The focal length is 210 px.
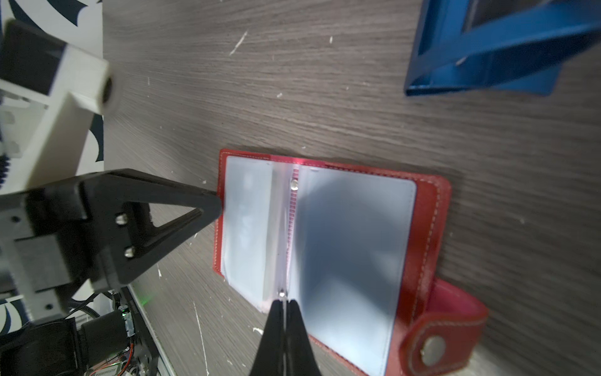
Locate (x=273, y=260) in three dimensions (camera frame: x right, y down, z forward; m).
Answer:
(-0.011, 0.044, 0.138)

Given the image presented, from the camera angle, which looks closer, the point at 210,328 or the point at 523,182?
the point at 523,182

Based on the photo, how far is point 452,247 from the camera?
8.8 centimetres

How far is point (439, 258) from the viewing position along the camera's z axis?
9.1 centimetres

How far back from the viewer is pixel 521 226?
0.247 ft

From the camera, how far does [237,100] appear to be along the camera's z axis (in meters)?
0.164

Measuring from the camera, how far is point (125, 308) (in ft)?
1.204

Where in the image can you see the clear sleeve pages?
[351,234]

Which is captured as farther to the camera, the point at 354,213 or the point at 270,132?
the point at 270,132

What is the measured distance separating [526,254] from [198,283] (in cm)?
25.1

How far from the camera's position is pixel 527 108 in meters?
0.072

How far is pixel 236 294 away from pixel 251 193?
97mm

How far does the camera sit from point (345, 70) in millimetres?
110

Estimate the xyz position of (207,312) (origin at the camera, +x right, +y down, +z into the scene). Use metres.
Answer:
(-0.086, 0.121, 0.221)

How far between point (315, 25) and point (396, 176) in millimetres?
91

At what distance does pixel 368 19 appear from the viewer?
102 millimetres

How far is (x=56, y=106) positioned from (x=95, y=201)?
54 millimetres

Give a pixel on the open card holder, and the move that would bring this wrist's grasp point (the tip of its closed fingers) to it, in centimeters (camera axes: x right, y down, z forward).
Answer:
[435, 209], offset (6.2, -4.3, -0.8)

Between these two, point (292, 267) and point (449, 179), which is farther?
point (292, 267)
